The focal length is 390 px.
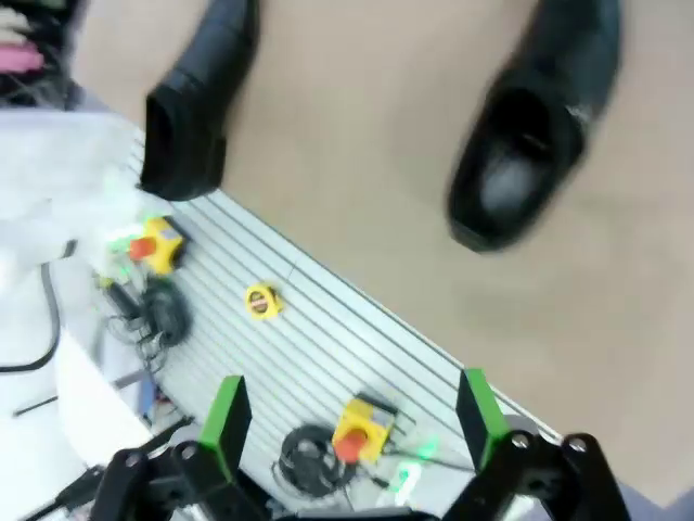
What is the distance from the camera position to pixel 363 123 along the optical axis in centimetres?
35.7

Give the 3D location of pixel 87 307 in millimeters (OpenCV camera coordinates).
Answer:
(-1396, 219, 1778)

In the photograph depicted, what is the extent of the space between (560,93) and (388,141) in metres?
0.174

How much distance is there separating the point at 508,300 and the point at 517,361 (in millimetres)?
63

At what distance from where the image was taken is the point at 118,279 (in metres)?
0.765

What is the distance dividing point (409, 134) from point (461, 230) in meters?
0.126

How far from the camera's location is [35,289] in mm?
1484

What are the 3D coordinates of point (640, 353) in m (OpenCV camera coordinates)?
(0.269, 0.079, 0.285)

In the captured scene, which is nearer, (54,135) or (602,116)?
(602,116)

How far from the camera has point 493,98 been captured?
8.65 inches

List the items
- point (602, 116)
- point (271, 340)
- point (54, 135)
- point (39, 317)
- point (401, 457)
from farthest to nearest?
point (39, 317) → point (54, 135) → point (271, 340) → point (401, 457) → point (602, 116)

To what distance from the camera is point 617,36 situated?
0.697 feet

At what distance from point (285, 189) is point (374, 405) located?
1.197ft

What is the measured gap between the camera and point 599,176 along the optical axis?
27.5cm

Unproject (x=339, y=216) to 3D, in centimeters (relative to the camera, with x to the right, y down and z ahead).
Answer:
(-0.8, -5.0, 39.1)

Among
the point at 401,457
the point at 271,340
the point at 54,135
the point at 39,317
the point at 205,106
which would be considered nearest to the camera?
the point at 205,106

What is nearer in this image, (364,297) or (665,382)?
(665,382)

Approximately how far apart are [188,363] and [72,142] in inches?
53.40

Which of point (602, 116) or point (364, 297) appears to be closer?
point (602, 116)

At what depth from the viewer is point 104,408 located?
852mm

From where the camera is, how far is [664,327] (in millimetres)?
270

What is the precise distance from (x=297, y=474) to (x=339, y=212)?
51.8cm

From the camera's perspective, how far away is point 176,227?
27.56 inches
